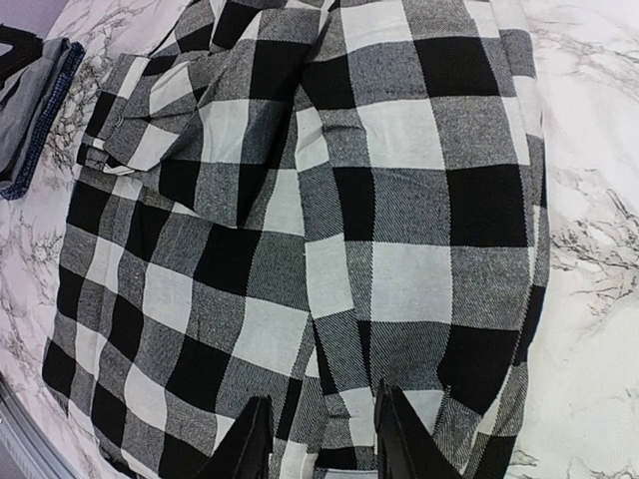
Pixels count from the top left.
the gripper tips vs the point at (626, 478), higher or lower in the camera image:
higher
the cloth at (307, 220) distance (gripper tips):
106 mm
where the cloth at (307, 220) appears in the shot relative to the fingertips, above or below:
above
